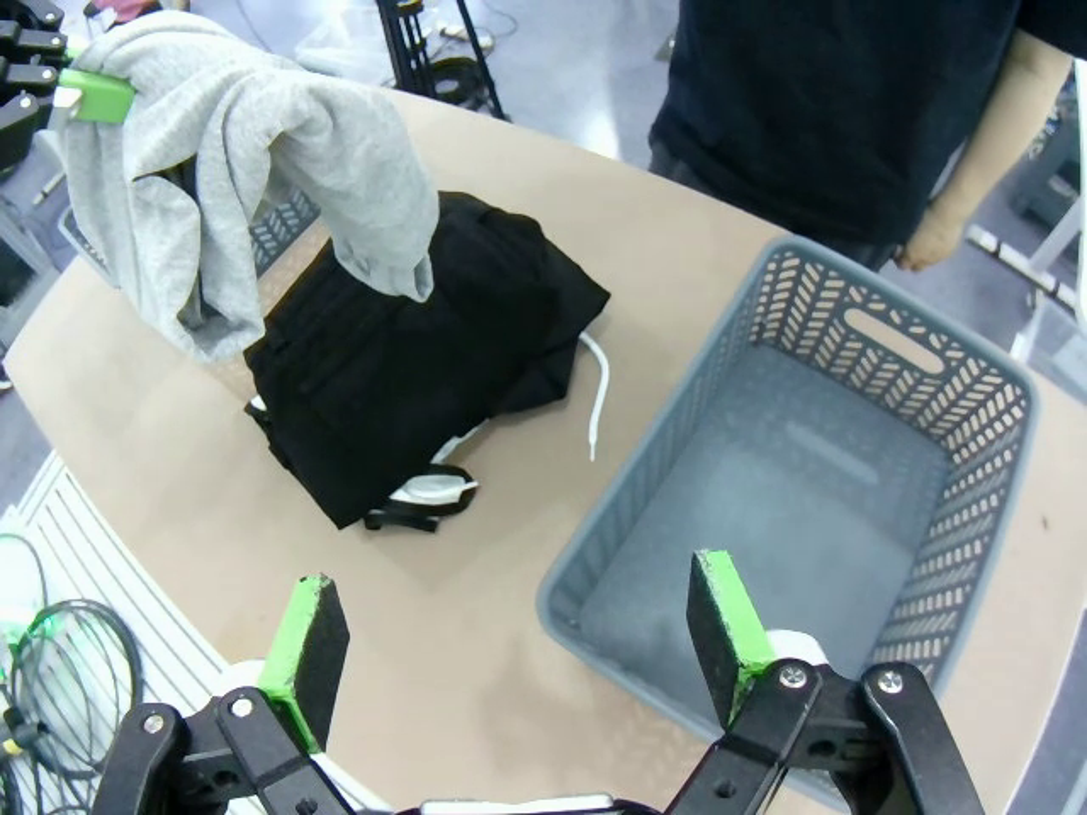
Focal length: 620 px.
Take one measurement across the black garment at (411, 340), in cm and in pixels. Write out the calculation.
Real size ≈ 26.3 cm
Edge pixels: (266, 429), (559, 251)
Size in pixels = √((559 - 266)² + (429 - 251)²) = 343 px
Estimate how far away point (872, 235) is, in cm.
63.6
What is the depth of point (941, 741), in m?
0.072
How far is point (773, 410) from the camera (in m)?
0.465
